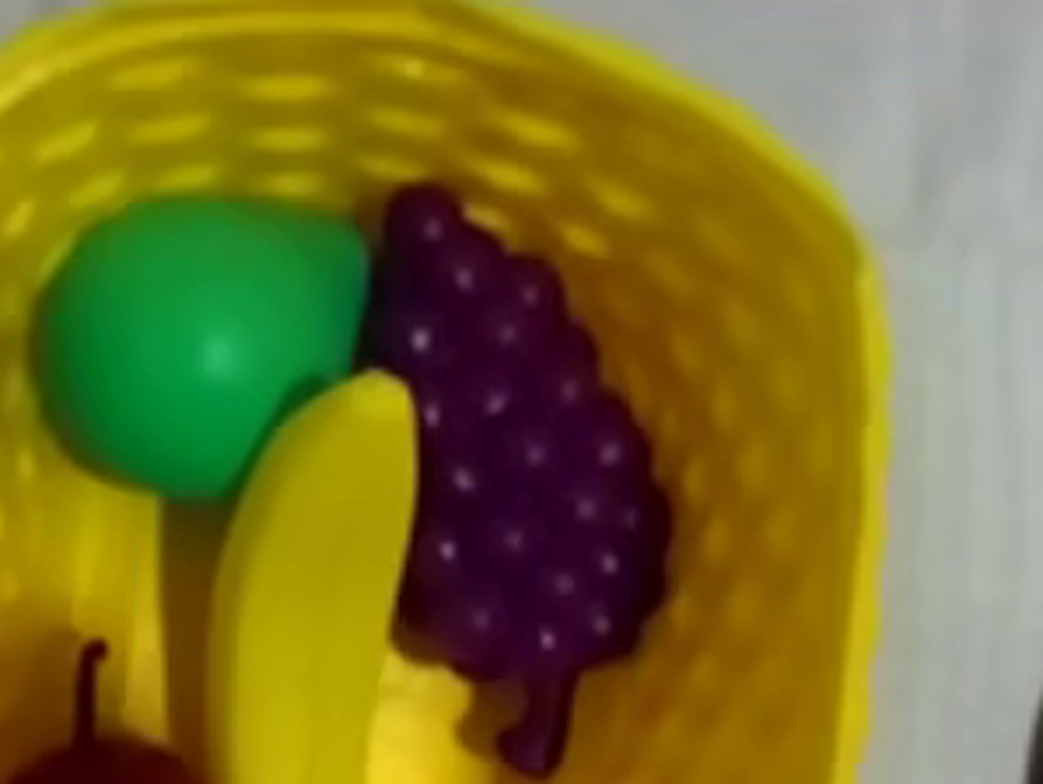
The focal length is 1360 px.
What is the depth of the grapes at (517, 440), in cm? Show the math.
Actual span ≈ 12.9 cm
Endpoints: (490, 234), (559, 762)
Span in pixels = √((559 - 490)² + (762 - 234)²) = 532 px
Distance from the camera = focal length · actual span / span in pixels = 1360 · 12.9 / 532 = 33.0 cm
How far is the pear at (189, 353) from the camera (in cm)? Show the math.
Actual span ≈ 6.9 cm
Endpoints: (155, 490), (228, 198)
Span in pixels = √((228 - 155)² + (490 - 198)²) = 301 px
Distance from the camera = focal length · actual span / span in pixels = 1360 · 6.9 / 301 = 31.2 cm
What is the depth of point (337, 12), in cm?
26.3
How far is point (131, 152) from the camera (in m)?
0.289
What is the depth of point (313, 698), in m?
0.290
